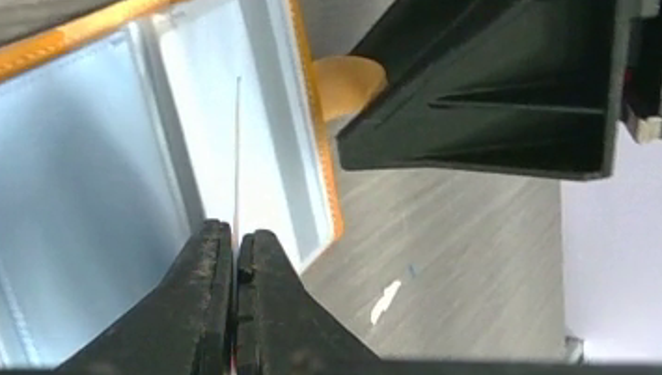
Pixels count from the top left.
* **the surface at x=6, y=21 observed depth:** 6.5 inches
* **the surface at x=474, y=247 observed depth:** 16.8 inches
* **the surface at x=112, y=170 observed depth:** 7.5 inches
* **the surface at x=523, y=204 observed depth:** 19.9 inches
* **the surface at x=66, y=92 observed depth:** 6.9 inches
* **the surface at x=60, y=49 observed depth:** 6.9 inches
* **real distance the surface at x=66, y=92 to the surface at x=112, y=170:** 0.9 inches
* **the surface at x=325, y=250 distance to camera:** 11.5 inches
